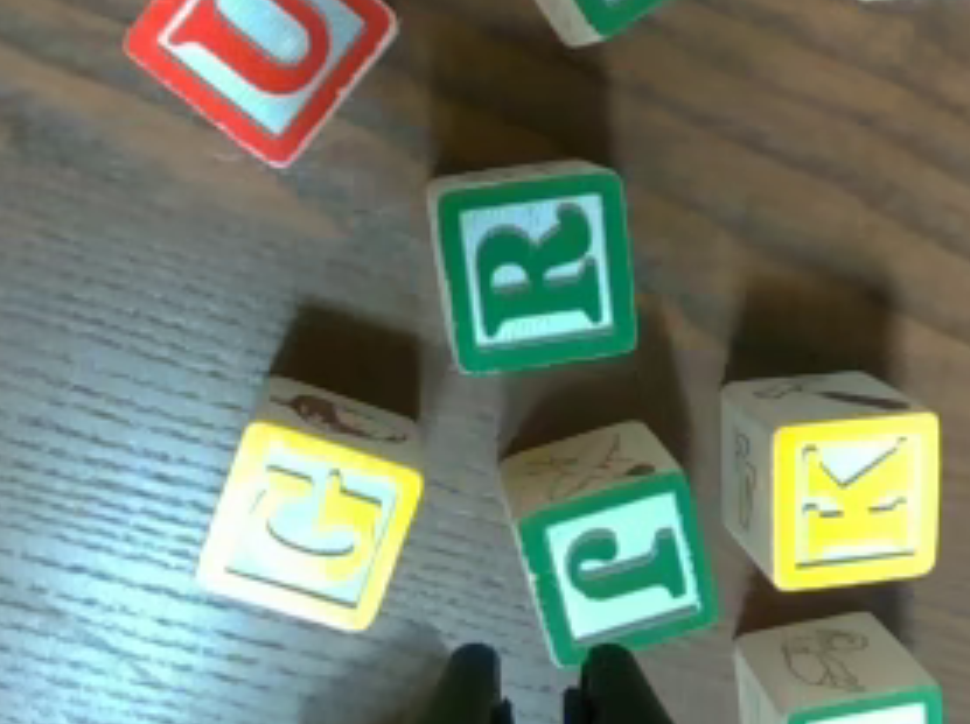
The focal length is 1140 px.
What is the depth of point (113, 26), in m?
0.194
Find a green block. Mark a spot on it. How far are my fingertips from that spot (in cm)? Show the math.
Where the fingertips would meet: pixel (518, 712), depth: about 9.5 cm
Green block: pixel (527, 222), depth: about 17.9 cm
Ahead = object depth - fingertip depth = 17.9 - 9.5 = 8.4 cm
Right of the fingertips: about 0.0 cm
Down from the fingertips: about -4.7 cm
Total distance = sqrt(ahead^2 + right^2 + down^2) = sqrt(8.4^2 + 0.0^2 + (-4.7)^2) = 9.6 cm
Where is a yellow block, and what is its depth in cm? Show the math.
Position in the image: (859, 463)
Edges: (775, 500), (936, 500)
Apparent size = 936 - 775 = 161 px
Physical size: about 2.9 cm
Distance from the camera = focal length * physical size / apparent size = 1140 * 2.9 / 161 = 20.5 cm
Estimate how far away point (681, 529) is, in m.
0.193
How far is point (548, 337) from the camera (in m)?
0.183
